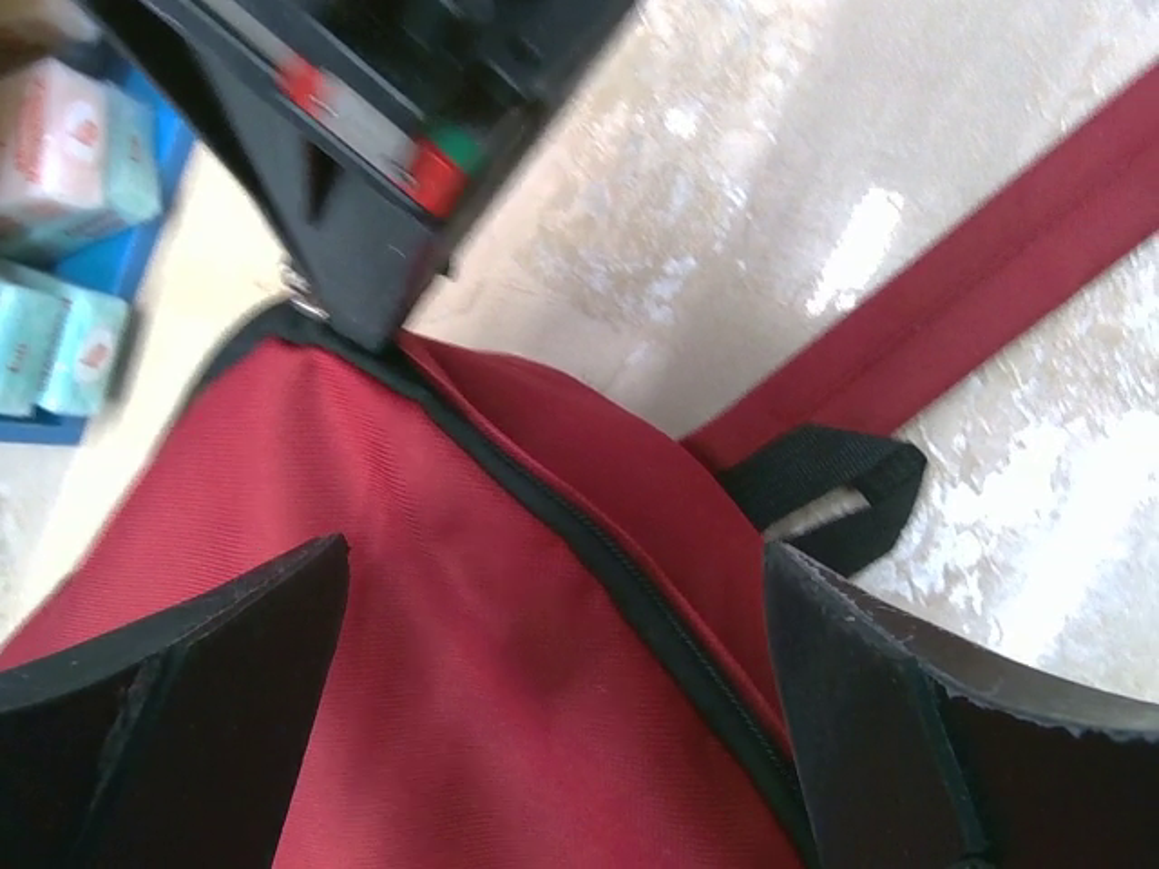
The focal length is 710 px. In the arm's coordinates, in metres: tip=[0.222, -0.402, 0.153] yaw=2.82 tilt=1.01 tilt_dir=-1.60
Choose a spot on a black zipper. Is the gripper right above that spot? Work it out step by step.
Black zipper: at (634, 592)
Going straight down, the gripper lands at: (570, 554)
Error right in the image ≈ 0.012 m
Error up in the image ≈ -0.009 m
Image right, in the arm's axes = (cos(yaw), sin(yaw)) = (cos(2.82), sin(2.82)) = (-0.949, 0.316)
Image up, in the arm's axes = (-sin(yaw), cos(yaw)) = (-0.316, -0.949)
Move = error right × image right + error up × image up = 0.012 × (-0.949, 0.316) + (-0.009) × (-0.316, -0.949) = (-0.009, 0.012) m
Target = tip + move = (0.222, -0.402) + (-0.009, 0.012) = (0.213, -0.390) m
Distance to move = √((-0.009)² + 0.012²) = 0.015 m
Lined up (within 0.02 m)? 0.015 < 0.02, so yes
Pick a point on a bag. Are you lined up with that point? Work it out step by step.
Bag: at (585, 674)
Going straight down, the gripper lands at: (570, 554)
Error right in the image ≈ 0.003 m
Error up in the image ≈ -0.026 m
Image right, in the arm's axes = (cos(yaw), sin(yaw)) = (cos(2.82), sin(2.82)) = (-0.949, 0.316)
Image up, in the arm's axes = (-sin(yaw), cos(yaw)) = (-0.316, -0.949)
Move = error right × image right + error up × image up = 0.003 × (-0.949, 0.316) + (-0.026) × (-0.316, -0.949) = (0.005, 0.026) m
Target = tip + move = (0.222, -0.402) + (0.005, 0.026) = (0.227, -0.376) m
Distance to move = √(0.005² + 0.026²) = 0.026 m
Lined up (within 0.02 m)? 0.026 ≥ 0.02, so no
